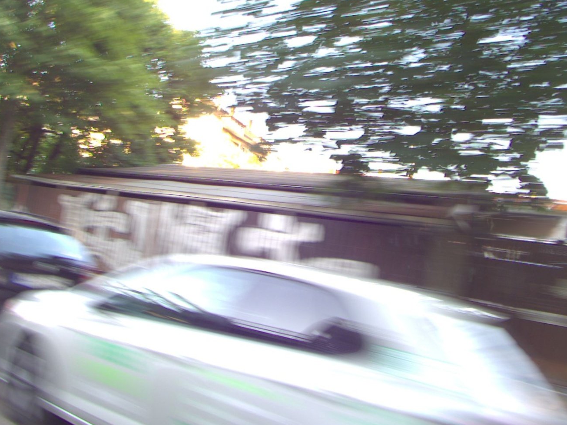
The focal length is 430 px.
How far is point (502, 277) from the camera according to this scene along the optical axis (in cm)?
567

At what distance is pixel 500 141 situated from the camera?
12.5 ft

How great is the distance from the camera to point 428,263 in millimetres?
6129

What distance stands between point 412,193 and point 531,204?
1.97 metres

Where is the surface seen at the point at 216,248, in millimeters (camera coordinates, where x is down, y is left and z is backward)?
(628, 1244, -7803)

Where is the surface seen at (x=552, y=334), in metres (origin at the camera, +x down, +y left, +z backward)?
(1.43, -3.24, -5.32)

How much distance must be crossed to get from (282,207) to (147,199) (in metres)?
4.31

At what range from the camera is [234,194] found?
852 cm

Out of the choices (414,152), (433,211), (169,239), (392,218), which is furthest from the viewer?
(169,239)

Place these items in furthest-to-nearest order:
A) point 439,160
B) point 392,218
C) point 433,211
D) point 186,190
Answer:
point 186,190
point 433,211
point 392,218
point 439,160

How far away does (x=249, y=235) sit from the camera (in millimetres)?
7515

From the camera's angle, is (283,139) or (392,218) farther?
(392,218)

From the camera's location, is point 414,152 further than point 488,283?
No

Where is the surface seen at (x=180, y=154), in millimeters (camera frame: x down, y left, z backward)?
(-2281, 4246, -17448)

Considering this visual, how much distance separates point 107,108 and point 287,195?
4.66 metres

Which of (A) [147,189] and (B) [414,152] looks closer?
(B) [414,152]

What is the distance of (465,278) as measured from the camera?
5900 millimetres

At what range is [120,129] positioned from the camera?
10.6 metres

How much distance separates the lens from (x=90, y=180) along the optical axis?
35.3 feet

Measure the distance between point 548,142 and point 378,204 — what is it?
390cm

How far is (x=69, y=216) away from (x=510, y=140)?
926 centimetres

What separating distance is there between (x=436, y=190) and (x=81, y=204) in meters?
7.66

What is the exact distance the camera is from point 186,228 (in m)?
8.27
